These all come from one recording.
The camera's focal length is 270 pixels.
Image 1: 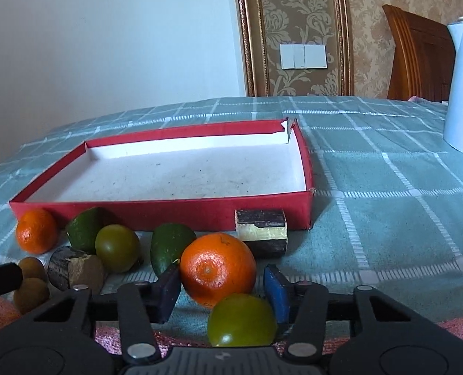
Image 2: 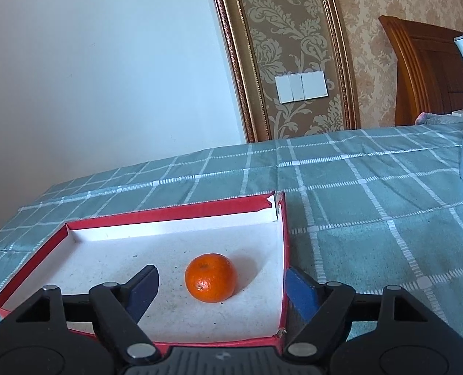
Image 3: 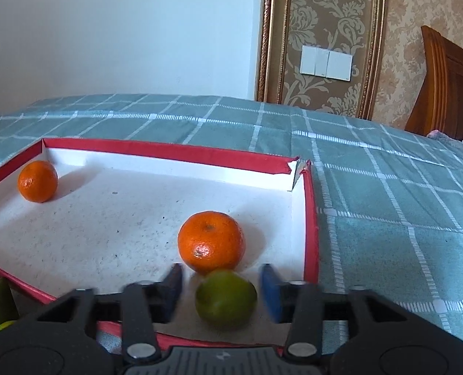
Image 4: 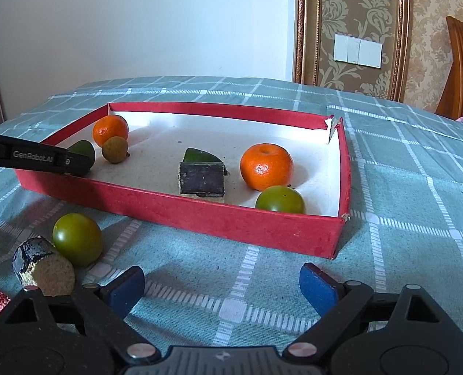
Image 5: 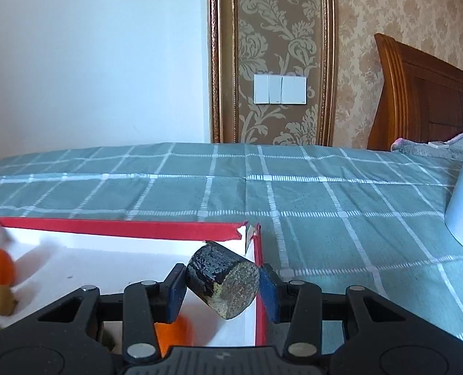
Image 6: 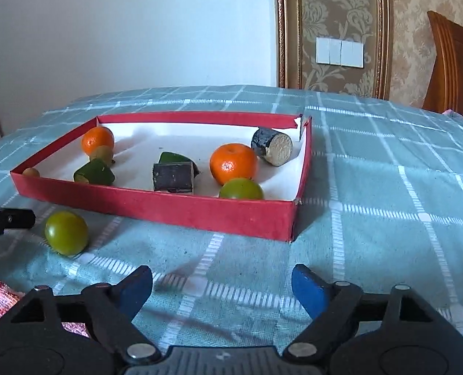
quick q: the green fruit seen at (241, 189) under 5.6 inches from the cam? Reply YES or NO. NO
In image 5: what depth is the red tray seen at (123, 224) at About 10.0 inches
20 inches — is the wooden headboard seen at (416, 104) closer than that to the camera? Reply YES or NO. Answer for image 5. NO
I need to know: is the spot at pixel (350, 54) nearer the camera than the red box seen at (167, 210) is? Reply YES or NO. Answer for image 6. NO
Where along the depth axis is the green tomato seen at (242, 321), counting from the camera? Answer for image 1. About 4.1 inches
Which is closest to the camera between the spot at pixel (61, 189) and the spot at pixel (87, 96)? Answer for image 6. The spot at pixel (61, 189)
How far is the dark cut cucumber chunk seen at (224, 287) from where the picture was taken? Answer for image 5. About 4.5 inches
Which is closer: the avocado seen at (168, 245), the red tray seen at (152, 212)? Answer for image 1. The avocado
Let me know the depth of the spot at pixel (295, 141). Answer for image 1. About 12.6 inches
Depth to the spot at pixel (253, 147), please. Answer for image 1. About 14.3 inches
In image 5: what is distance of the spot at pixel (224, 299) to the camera About 4.5 inches
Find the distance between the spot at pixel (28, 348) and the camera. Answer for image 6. About 1.7 inches
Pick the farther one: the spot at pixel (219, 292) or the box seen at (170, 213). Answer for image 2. The box seen at (170, 213)
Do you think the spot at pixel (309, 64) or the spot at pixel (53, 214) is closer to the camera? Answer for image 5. The spot at pixel (53, 214)
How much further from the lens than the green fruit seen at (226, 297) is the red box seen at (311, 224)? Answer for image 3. About 2.5 inches
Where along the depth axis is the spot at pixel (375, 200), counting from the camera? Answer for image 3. About 10.9 inches
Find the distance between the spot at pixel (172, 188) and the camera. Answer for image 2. About 19.5 inches
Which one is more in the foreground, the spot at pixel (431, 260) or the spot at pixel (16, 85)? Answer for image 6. The spot at pixel (431, 260)
